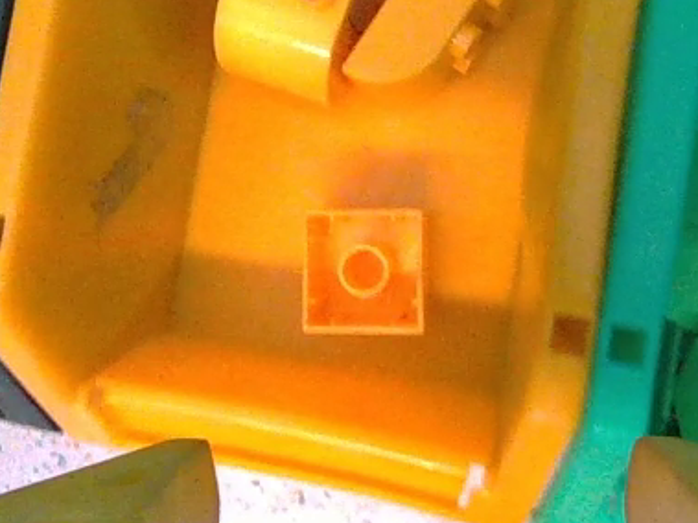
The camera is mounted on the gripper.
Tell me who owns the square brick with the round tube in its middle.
I can't tell from the photo who owns it.

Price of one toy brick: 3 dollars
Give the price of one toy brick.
3 dollars

farther from camera: the spot @ 656,35 or the yellow bin @ 21,127?
the yellow bin

what is distance between the yellow bin @ 21,127 and the spot at 538,13
Use mm.
137 millimetres

Using depth, how far is the spot @ 656,35 from the spot at 512,146, in mm?
81 millimetres

How far away does the spot at 150,358 sit from the point where this was shot, in mm?
198 millimetres

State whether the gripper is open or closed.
The gripper is open.

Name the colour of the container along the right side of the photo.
Green

